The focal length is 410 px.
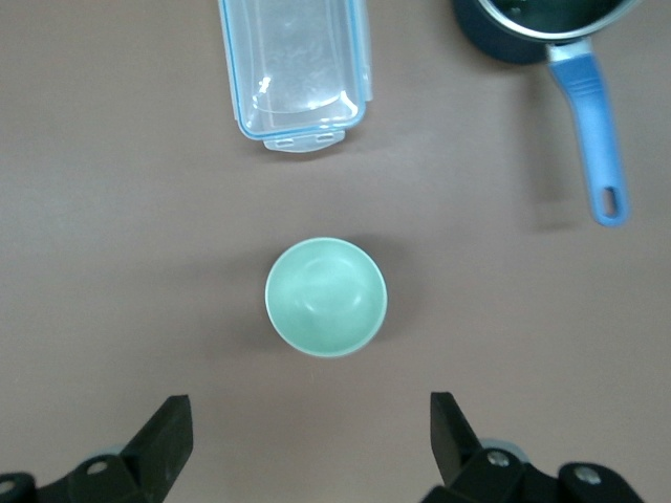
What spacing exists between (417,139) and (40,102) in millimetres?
456

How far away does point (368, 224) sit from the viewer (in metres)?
0.478

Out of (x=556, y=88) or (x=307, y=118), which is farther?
(x=556, y=88)

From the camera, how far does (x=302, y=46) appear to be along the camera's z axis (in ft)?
1.316

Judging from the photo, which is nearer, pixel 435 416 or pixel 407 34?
pixel 435 416

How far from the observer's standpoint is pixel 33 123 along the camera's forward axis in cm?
49.2

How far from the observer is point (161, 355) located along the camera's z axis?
20.41 inches

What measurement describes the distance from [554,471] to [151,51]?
700 millimetres

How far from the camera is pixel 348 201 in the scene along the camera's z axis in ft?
1.562

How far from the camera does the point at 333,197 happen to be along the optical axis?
477 millimetres

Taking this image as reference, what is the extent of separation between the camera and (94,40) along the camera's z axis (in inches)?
18.59

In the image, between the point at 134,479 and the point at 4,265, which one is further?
the point at 4,265

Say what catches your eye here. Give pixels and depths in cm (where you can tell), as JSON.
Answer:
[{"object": "clear plastic container", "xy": [296, 73]}, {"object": "blue handle", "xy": [587, 115], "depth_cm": 35.7}]

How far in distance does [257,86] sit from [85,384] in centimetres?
44.3

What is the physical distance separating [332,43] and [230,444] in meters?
0.494

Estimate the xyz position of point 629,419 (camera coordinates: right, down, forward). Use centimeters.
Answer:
(34.9, 19.9, 48.1)

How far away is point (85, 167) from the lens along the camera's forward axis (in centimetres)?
49.4

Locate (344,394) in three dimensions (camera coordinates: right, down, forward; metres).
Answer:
(0.008, 0.177, 0.506)
